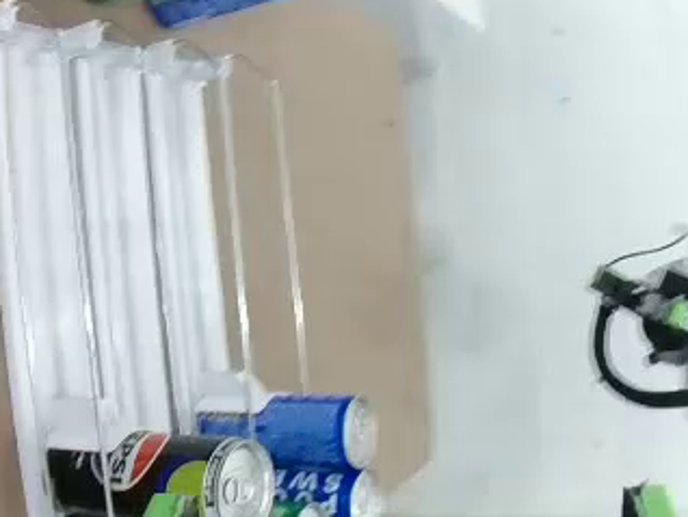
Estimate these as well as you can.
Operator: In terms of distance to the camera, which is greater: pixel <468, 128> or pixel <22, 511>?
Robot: pixel <468, 128>
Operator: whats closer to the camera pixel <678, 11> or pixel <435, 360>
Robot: pixel <678, 11>
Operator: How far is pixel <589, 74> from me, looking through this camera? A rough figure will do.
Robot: about 1.8 m
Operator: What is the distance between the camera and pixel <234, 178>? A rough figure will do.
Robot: about 0.7 m
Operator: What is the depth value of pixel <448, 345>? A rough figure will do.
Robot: about 2.0 m
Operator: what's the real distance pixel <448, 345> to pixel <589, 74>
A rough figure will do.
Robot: about 0.8 m
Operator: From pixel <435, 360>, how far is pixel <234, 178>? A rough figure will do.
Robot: about 1.4 m
